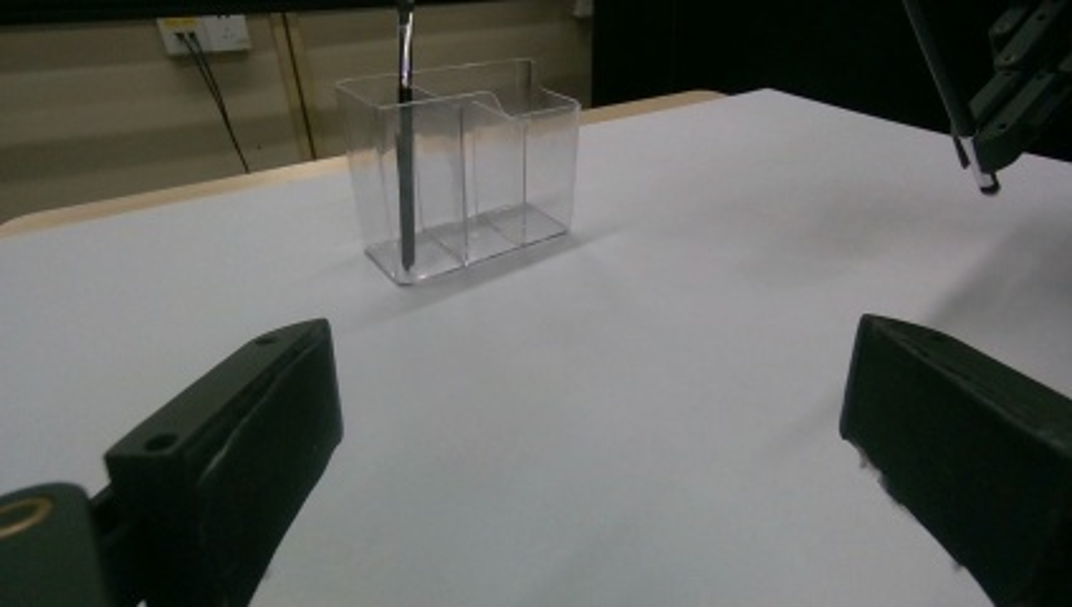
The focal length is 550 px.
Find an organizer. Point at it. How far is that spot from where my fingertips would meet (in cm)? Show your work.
Where the fingertips would meet: at (583, 339), depth ≈ 11.4 cm
Organizer: at (486, 127), depth ≈ 28.9 cm
Ahead = object depth - fingertip depth = 28.9 - 11.4 = 17.5 cm
Right of the fingertips ≈ -3.6 cm
Down from the fingertips ≈ -10.0 cm
Total distance = √(ahead² + right² + down²) = √(17.5² + (-3.6)² + (-10.0)²) = 20.5 cm
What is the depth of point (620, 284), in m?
0.319
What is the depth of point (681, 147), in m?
0.515
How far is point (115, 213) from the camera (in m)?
0.429
